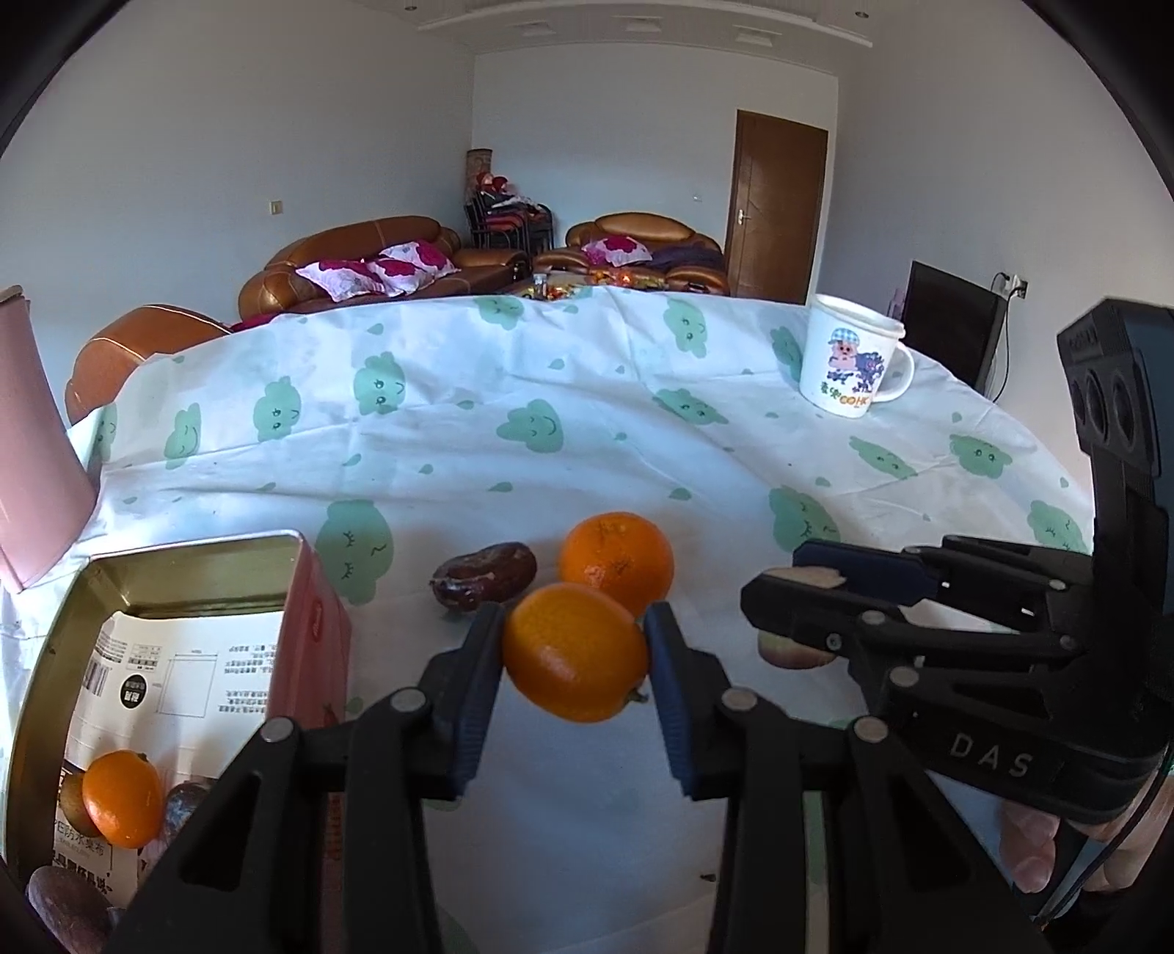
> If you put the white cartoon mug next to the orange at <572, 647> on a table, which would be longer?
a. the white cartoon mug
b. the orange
a
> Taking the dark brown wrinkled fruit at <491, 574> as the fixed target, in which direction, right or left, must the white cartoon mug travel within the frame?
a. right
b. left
b
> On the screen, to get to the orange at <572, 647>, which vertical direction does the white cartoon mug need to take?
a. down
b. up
a
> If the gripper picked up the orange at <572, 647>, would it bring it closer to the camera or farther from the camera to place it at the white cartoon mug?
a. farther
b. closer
a
